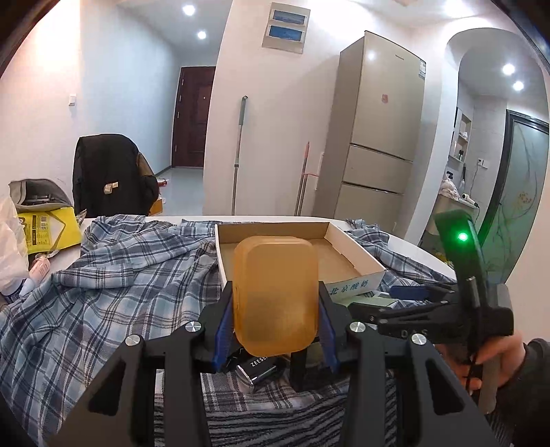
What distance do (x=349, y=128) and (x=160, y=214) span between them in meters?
1.999

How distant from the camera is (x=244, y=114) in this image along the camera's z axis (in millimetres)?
1412

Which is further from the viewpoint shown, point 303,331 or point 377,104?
point 377,104

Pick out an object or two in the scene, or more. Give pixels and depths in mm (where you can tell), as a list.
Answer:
- amber translucent box [275,296]: 99 mm
- black jacket [110,175]: 999 mm
- blue checked shirt [113,275]: 234 mm
- open cardboard box [358,256]: 359 mm
- small black ZEESEA box [258,366]: 164 mm
- yellow bag [45,229]

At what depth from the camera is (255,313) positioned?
0.096 metres

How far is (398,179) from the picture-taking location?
1255 mm

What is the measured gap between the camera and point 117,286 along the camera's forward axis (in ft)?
0.755

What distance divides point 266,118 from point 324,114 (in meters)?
0.458

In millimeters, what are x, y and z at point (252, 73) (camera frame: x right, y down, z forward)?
(-169, -1200, 1257)

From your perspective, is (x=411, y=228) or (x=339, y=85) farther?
(x=411, y=228)

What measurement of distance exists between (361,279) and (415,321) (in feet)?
0.516

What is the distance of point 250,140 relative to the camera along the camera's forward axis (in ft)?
4.942

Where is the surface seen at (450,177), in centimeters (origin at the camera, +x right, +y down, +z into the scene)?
(185.4, -57.5, 161.1)

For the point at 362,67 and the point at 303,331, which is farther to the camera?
the point at 362,67

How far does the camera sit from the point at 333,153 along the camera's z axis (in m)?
1.411

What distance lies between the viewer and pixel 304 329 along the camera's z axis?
0.326 feet

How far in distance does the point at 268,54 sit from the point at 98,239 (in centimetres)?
165.5

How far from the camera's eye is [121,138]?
3.254 feet
